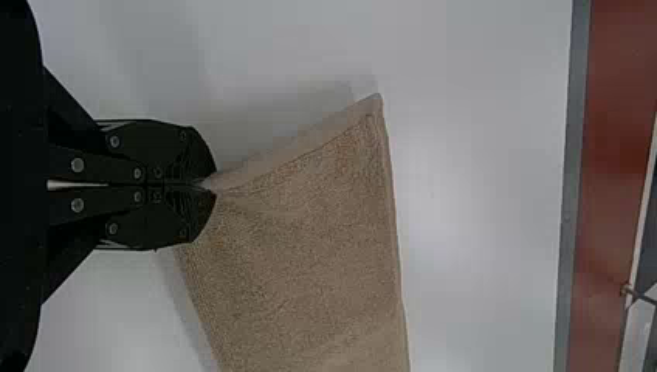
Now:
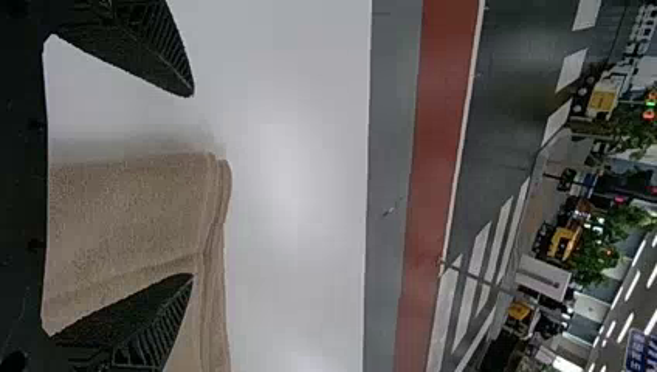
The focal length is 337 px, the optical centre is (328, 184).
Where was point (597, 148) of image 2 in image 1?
out of view
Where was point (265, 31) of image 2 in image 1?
[453, 195]
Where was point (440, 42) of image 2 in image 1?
[619, 27]
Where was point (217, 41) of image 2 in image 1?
[410, 222]
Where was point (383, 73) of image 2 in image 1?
hidden
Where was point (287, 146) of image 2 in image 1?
[472, 287]
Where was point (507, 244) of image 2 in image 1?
out of view
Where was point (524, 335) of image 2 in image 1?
out of view
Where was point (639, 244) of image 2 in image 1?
out of view
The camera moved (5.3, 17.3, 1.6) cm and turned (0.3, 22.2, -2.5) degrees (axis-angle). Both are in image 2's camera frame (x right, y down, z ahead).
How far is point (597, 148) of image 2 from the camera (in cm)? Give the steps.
Match in image 1: out of view, so can't triangulate
Estimated depth ≈ 768.3 cm
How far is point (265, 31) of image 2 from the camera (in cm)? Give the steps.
Match in image 1: (453, 195)
Lens distortion: small
Without the rotation = (453, 195) rotated by (-0.3, -22.2, 2.5) degrees = (317, 198)
Disparity in y = 198 - 31 = 167 px
Pixels from centre = 198 - 184 = 14 px
Depth = (focal length · move down - pixels from centre · move ahead) / disparity = (337 · 17.3 - 14 · 1.6) / 167 = (5830.1 - 22.4) / 167 = 5807.7 / 167 = 34.8 cm
